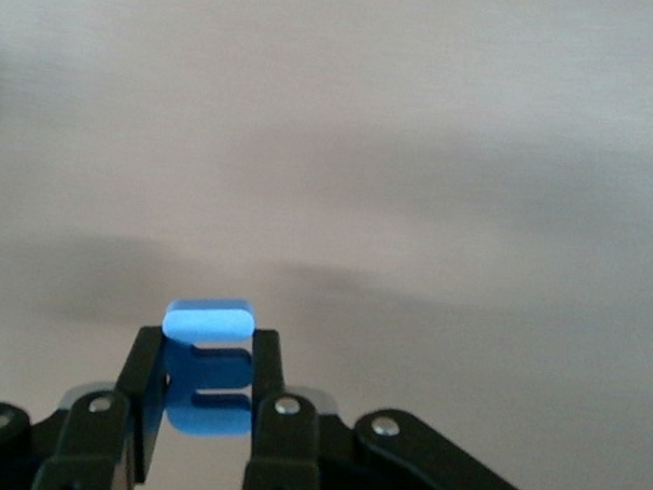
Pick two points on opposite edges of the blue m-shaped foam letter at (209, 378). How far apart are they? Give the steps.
Physical span: about 3.5 cm
Opposite edges: (209, 300), (209, 434)
Span in the image = 434 - 300 = 134 px
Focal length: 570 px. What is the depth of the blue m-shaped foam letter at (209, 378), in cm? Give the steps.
Depth = focal length * physical span / span in the image = 570 * 3.5 / 134 = 14.9 cm
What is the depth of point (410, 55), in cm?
21.6
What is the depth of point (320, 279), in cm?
22.8
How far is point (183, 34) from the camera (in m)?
0.22
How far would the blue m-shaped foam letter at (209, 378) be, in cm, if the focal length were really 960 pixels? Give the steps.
Depth = focal length * physical span / span in the image = 960 * 3.5 / 134 = 25.1 cm
